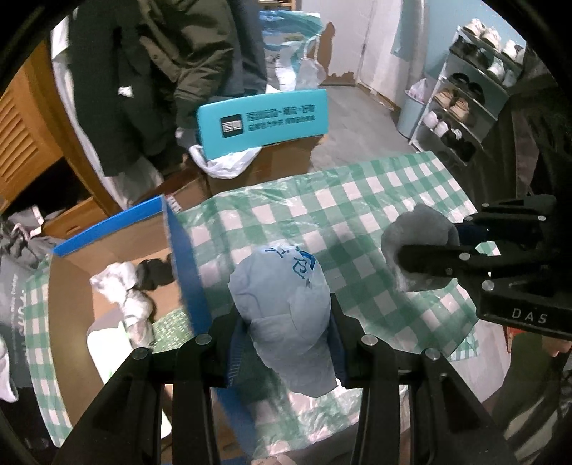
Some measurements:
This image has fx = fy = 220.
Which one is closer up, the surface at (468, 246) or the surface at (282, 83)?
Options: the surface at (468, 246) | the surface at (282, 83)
the surface at (468, 246)
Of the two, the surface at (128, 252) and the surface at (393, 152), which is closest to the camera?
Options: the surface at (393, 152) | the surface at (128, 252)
the surface at (128, 252)
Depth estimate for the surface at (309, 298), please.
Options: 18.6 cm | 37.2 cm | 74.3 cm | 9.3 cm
9.3 cm
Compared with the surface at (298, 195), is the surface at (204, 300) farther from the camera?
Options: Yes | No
No
